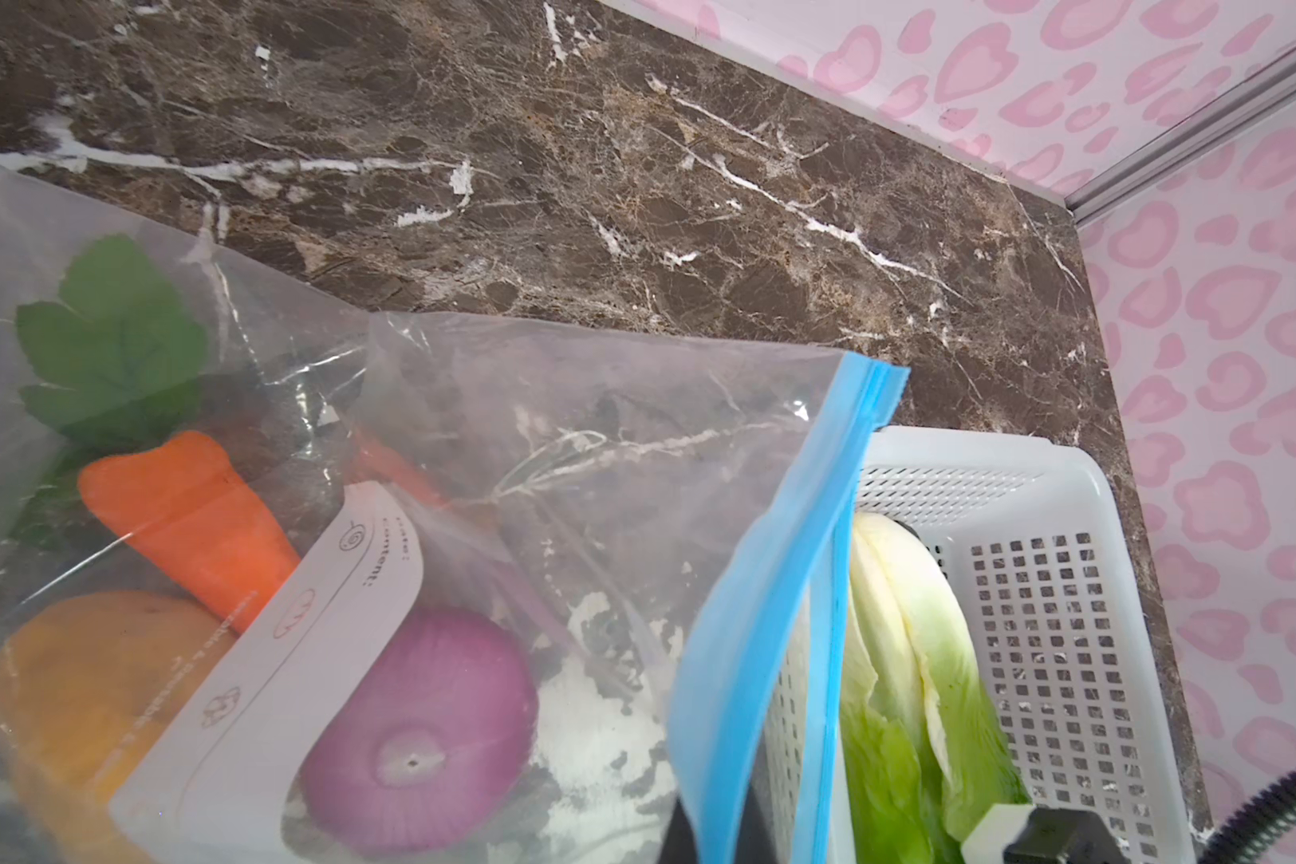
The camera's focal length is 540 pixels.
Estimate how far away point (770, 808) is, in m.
0.201
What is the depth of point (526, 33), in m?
0.336
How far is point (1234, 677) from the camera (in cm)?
58.4
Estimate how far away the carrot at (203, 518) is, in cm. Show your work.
Physical size: about 6.6 cm
Edge pixels: (126, 455), (282, 583)
Size in pixels = sqrt((282 - 126)^2 + (583 - 455)^2) = 202 px
Distance = focal length * physical size / size in pixels = 540 * 6.6 / 202 = 17.6 cm
